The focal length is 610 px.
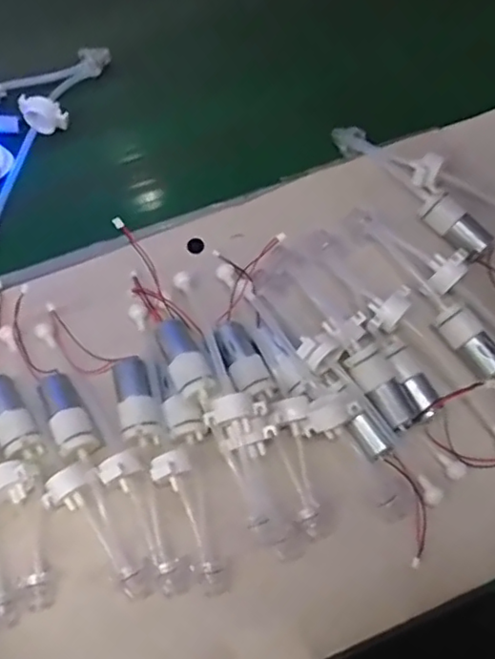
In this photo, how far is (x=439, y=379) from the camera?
0.454 m

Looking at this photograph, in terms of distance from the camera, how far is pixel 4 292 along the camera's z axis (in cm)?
47.3

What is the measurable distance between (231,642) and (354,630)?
81 millimetres

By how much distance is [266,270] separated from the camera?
0.475 m

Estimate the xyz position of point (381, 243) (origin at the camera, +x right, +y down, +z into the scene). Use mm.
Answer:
(104, -66, 486)

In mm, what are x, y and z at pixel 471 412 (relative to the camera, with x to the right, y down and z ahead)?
(160, 60, 439)

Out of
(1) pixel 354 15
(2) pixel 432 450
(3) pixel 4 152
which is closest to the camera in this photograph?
(2) pixel 432 450

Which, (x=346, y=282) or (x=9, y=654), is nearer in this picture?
(x=9, y=654)

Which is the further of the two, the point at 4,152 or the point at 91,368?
the point at 4,152

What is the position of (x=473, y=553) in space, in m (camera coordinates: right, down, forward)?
(0.173, 0.173, 0.465)

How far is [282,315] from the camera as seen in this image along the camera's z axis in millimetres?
453

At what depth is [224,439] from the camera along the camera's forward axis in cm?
40.4

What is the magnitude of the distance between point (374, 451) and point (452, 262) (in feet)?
0.494

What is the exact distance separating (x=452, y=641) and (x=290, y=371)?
0.862ft

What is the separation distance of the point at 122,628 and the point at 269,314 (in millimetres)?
238

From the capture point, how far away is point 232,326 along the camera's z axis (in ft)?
1.507

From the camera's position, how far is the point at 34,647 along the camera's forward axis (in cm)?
38.0

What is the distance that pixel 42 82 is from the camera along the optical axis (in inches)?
22.27

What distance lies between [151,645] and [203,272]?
0.886ft

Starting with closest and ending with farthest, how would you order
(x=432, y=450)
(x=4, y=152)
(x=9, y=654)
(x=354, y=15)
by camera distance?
(x=9, y=654) → (x=432, y=450) → (x=4, y=152) → (x=354, y=15)

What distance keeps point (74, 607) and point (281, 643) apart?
137 millimetres

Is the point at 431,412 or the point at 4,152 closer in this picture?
the point at 431,412

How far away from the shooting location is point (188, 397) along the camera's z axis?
409 mm
